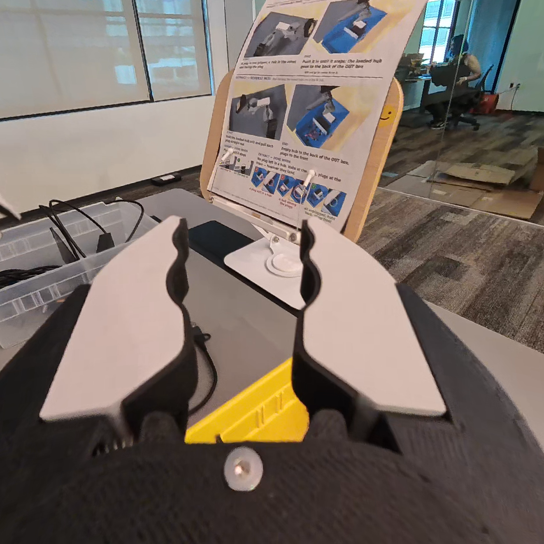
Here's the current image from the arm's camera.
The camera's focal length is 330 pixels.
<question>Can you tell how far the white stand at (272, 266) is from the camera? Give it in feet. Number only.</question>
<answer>2.1</answer>
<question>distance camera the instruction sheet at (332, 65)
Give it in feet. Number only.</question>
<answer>1.3</answer>
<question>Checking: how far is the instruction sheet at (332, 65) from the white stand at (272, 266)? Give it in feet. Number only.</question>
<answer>1.1</answer>
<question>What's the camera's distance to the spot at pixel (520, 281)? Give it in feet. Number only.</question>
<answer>5.9</answer>
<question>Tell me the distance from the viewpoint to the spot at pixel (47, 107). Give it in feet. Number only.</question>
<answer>7.8</answer>
